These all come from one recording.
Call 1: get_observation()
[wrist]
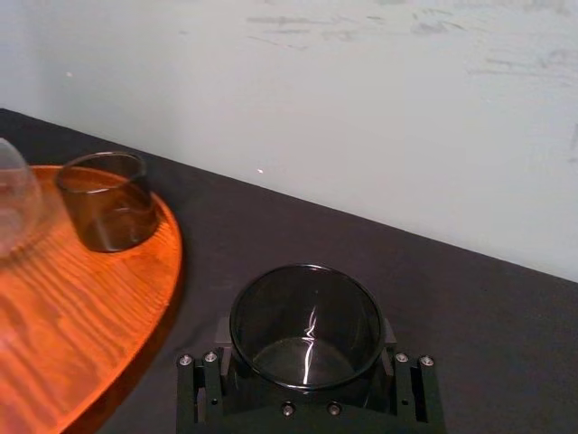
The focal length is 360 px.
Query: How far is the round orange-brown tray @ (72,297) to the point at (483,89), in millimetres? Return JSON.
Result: {"answer_mm": 335}
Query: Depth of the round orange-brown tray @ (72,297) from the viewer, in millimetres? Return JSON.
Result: {"answer_mm": 253}
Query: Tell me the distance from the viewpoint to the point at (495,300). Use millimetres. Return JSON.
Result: {"answer_mm": 274}
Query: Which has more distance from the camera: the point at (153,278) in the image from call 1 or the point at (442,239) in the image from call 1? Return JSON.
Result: {"answer": "point at (442,239) in the image from call 1"}
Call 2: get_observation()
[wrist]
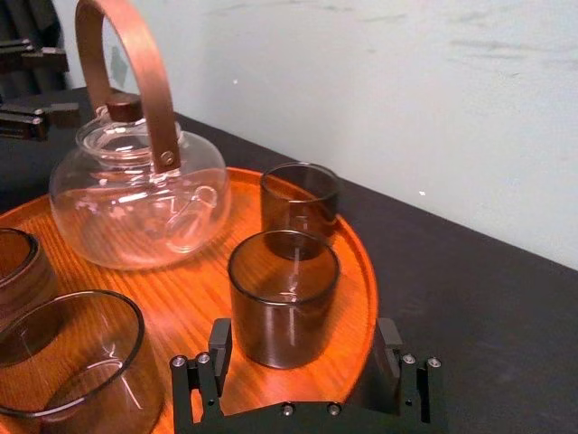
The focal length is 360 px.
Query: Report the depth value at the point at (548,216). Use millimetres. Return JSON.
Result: {"answer_mm": 317}
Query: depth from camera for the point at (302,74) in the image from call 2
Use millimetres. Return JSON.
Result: {"answer_mm": 425}
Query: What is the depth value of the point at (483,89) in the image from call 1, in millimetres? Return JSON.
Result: {"answer_mm": 259}
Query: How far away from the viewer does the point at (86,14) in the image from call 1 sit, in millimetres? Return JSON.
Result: {"answer_mm": 399}
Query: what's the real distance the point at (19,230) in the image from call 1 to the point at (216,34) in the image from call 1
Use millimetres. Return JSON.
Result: {"answer_mm": 240}
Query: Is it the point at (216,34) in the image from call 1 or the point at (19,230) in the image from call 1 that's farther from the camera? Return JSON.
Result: {"answer": "point at (216,34) in the image from call 1"}
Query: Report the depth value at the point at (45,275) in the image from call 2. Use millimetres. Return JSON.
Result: {"answer_mm": 217}
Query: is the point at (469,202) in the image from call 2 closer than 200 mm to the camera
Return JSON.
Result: {"answer": false}
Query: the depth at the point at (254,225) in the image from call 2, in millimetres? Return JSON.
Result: {"answer_mm": 343}
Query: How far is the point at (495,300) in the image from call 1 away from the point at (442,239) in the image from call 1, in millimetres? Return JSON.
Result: {"answer_mm": 78}
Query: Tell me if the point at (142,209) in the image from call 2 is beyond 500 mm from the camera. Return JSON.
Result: {"answer": false}
